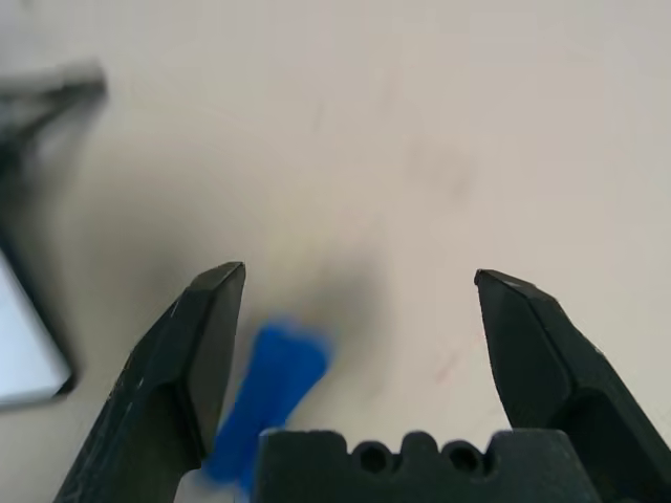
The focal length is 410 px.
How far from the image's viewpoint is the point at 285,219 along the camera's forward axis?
0.20 m

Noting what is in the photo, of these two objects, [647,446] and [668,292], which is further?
[668,292]

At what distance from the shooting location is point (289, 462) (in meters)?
0.06

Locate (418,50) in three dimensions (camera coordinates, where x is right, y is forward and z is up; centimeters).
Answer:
(5.0, 22.7, 11.1)

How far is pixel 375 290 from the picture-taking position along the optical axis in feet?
0.63

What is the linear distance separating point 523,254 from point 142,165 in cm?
19.5

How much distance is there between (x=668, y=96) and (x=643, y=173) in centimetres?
4.7

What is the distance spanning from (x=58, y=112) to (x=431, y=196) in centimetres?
19.4

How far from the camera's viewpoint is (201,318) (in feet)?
0.31

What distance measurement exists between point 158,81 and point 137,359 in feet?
0.61

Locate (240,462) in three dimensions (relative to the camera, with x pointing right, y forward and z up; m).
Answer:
(-0.036, 0.168, -0.087)

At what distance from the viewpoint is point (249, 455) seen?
0.551ft

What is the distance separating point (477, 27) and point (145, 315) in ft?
0.77

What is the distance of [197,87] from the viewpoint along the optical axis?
220mm

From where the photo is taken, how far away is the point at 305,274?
0.20m

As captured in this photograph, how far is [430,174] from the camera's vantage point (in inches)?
8.10

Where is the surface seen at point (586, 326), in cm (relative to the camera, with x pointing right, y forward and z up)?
(11.5, 18.2, -3.4)

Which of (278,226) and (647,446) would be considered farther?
(278,226)

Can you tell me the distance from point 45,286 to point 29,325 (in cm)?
2.3

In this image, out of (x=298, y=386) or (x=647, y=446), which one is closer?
(x=647, y=446)

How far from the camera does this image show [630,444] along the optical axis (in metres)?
0.07
